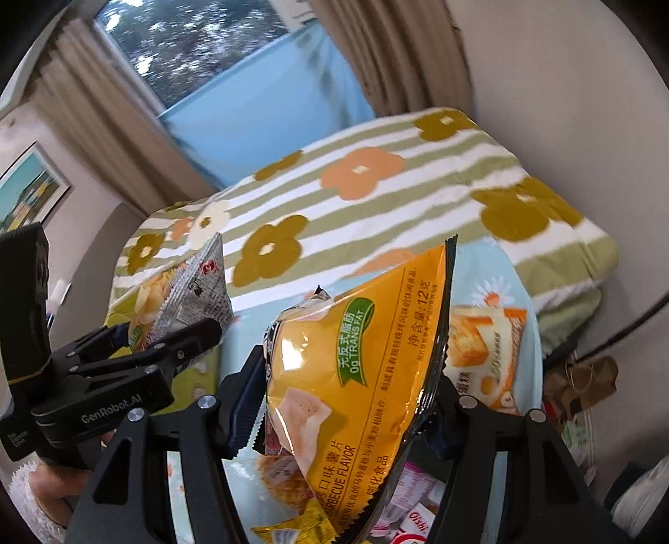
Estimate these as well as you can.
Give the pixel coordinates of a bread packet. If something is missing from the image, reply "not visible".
(x=481, y=347)
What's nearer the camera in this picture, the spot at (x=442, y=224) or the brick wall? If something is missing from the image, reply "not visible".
not visible
